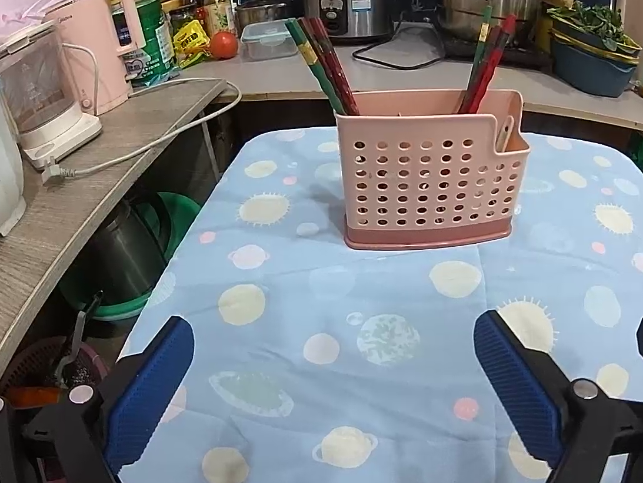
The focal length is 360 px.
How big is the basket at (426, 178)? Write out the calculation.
True size ≈ 16.0 cm
Edges: (431, 89), (436, 246)
Size in pixels = √((436 − 431)² + (246 − 89)²) = 157 px
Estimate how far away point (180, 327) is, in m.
0.101
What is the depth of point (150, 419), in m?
0.076
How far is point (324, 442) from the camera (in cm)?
22.5
